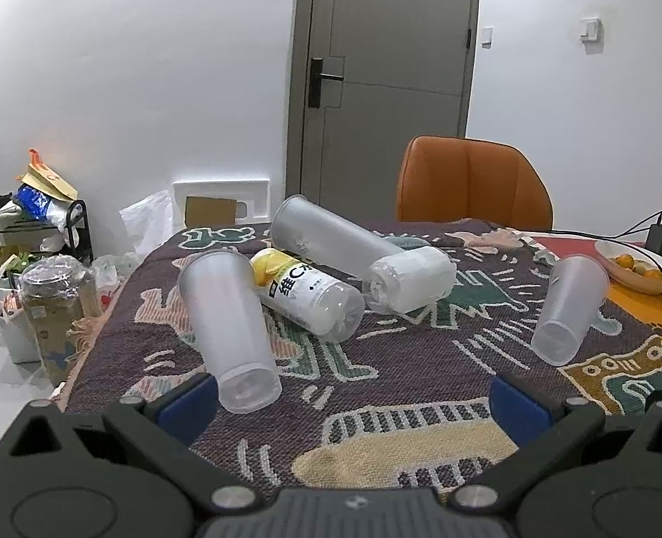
In the comparison between the white-wrapped bottle at x=410, y=279 and the orange chair at x=474, y=184, the closer to the camera is the white-wrapped bottle.
In the comparison between the yellow-capped bottle at x=310, y=295 and point x=610, y=138, the closer to the camera is the yellow-capped bottle at x=310, y=295.
In the comparison between point x=509, y=238 and point x=246, y=438, the closer to the camera is point x=246, y=438.
In the comparison between point x=263, y=184 and point x=296, y=235, the closer to the camera is point x=296, y=235.
In the comparison between point x=510, y=289 and point x=31, y=107, the closer to the camera is point x=510, y=289.
The distance of the yellow-capped bottle at x=310, y=295 from the orange chair at x=474, y=184 is about 81.9 centimeters.
